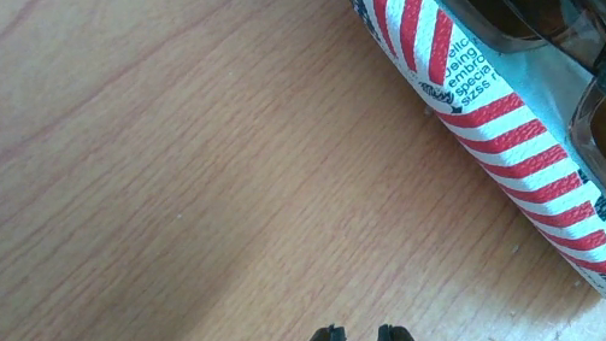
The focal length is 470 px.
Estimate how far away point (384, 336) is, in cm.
8.5
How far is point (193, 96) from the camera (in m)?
0.139
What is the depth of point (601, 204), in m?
0.115
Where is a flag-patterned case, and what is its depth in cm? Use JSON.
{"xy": [427, 43], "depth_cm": 10.6}
